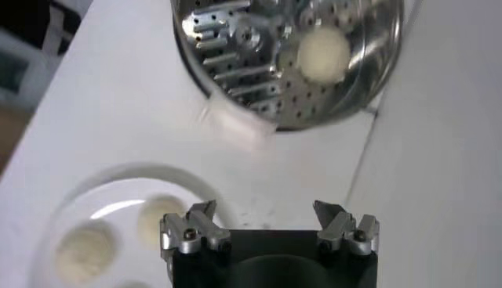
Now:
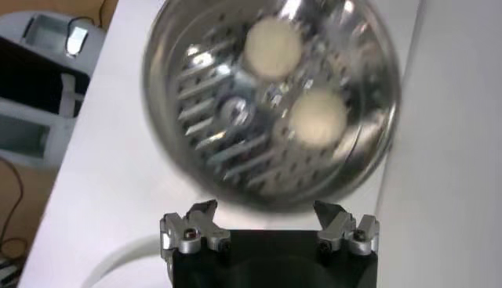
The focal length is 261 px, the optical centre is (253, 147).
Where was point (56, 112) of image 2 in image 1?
[39, 46]
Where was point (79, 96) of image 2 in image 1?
[67, 35]
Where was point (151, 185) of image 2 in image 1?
[147, 111]
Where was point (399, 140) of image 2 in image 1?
[386, 107]
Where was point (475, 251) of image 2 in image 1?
[444, 190]
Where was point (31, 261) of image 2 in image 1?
[13, 168]
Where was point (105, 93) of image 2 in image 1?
[110, 11]
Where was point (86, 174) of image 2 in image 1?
[81, 90]
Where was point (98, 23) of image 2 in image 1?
out of view
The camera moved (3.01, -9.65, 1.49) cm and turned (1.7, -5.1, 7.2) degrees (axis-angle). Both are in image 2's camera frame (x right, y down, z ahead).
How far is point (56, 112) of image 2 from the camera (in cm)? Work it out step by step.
Same point in image 1: (39, 46)
Lens distortion: small
Without the rotation = (39, 46) rotated by (-1.7, 5.1, -7.2) degrees = (68, 85)
Disparity in y = 85 - 112 = -27 px
Pixels from centre = 85 - 147 = -62 px
Depth = (focal length * move down - pixels from centre * move ahead) / disparity = (261 * (-9.65) - (-62) * 1.49) / (-27) = (-2518.65 - (-92.38)) / (-27) = -2426.27 / (-27) = 89.9 cm
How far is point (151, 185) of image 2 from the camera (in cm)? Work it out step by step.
Same point in image 1: (147, 111)
Lens distortion: small
Without the rotation = (147, 111) rotated by (-1.7, 5.1, -7.2) degrees = (170, 132)
Disparity in y = 132 - 185 = -53 px
Pixels from centre = 132 - 147 = -15 px
Depth = (focal length * move down - pixels from centre * move ahead) / disparity = (261 * (-9.65) - (-15) * 1.49) / (-53) = (-2518.65 - (-22.35)) / (-53) = -2496.3 / (-53) = 47.1 cm
